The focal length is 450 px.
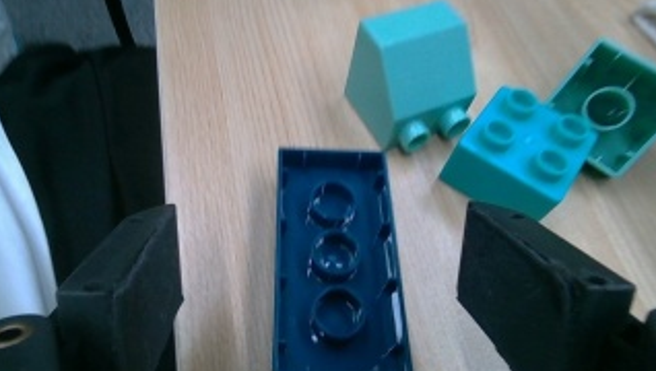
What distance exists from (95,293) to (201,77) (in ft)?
0.39

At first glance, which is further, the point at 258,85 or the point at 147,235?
the point at 258,85

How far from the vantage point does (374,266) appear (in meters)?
0.12

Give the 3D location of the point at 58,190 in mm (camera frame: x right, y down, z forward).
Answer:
(-120, 2, 190)

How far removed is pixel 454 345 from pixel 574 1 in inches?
6.81

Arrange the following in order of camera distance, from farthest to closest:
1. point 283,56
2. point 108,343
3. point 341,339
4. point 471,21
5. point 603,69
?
point 471,21 > point 283,56 > point 603,69 > point 341,339 > point 108,343

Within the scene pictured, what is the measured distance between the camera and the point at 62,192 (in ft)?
0.62

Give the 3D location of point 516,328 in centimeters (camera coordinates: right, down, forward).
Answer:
(3.2, 2.5, 7.9)

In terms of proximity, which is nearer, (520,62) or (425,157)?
(425,157)

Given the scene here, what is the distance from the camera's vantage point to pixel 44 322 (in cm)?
5.8

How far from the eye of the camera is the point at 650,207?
0.505 feet

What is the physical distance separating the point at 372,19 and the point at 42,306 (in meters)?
0.15

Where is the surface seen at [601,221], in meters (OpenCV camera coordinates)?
(0.085, 0.012, 0.149)

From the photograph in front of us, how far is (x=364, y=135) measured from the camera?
15.7 cm

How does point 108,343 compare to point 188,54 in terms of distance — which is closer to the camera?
point 108,343

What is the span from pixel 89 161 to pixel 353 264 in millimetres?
150

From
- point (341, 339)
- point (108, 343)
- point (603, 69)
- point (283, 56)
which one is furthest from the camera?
point (283, 56)

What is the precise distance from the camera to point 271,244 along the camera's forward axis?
130mm

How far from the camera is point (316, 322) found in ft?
0.35

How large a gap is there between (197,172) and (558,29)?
0.533 feet

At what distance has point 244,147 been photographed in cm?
14.8

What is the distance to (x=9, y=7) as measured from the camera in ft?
3.58

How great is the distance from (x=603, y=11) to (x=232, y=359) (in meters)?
0.21
